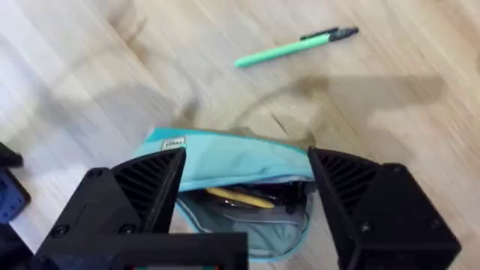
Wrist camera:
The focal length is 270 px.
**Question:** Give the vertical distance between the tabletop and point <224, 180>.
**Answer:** 84 millimeters

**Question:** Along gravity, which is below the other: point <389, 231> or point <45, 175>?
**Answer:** point <45, 175>

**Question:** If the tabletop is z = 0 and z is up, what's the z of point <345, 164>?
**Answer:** 218 millimeters

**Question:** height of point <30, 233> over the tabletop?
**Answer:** 0 millimeters

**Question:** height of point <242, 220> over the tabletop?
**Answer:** 49 millimeters

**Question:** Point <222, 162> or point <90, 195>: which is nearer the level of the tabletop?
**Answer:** point <222, 162>

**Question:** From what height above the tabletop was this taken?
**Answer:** 345 millimeters

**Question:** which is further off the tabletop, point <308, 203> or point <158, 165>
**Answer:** point <158, 165>

